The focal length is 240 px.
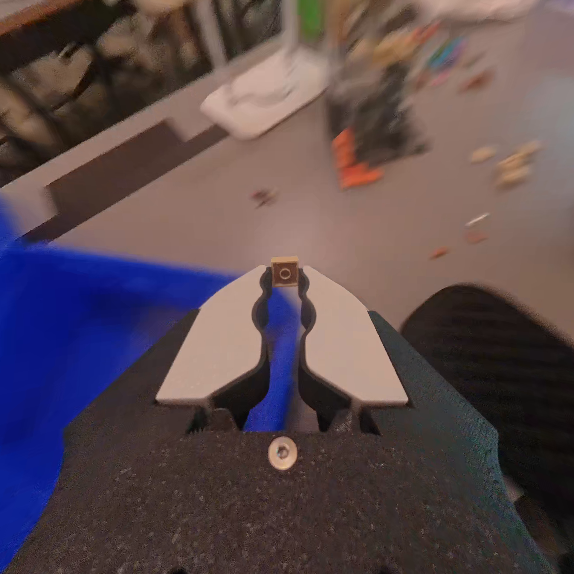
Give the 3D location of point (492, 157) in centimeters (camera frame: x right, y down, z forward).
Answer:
(27.7, -17.4, 32.5)

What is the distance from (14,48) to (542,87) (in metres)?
1.864

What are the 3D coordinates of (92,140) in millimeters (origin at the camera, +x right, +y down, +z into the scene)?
(-371, -278, 459)

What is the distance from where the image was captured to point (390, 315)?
0.262m

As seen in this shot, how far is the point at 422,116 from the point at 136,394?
0.493 metres

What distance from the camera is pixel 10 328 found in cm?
24.6

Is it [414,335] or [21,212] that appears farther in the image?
[21,212]

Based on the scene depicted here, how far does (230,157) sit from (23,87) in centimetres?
175.5

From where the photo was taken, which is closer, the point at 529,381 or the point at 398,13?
the point at 529,381

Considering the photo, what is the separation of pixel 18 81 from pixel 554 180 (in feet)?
7.024

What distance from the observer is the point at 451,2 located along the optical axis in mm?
429

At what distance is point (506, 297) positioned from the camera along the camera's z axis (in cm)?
25.2

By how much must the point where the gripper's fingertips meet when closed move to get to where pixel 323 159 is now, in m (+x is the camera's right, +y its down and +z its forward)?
(0.056, -0.183, 0.221)

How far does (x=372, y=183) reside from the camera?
335 mm

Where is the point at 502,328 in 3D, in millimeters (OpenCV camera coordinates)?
(200, 39, 224)

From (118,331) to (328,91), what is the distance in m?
0.415

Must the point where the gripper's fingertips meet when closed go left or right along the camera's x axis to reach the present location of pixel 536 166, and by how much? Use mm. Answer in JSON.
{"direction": "right", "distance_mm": 323}

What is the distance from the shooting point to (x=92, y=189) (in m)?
0.405

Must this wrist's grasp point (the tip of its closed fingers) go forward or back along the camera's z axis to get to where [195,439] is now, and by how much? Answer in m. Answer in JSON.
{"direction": "back", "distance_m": 0.093}

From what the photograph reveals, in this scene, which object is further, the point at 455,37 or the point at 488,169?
the point at 455,37

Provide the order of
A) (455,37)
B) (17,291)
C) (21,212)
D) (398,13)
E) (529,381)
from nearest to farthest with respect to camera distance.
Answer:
(529,381) < (17,291) < (21,212) < (455,37) < (398,13)

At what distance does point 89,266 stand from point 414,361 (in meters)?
0.290

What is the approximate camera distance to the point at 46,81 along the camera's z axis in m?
2.077

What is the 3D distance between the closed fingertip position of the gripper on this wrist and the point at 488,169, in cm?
35.2

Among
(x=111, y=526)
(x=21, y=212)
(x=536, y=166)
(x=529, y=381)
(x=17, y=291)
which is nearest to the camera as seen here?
(x=111, y=526)

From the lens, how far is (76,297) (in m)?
0.301

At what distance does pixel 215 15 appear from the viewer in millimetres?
1431
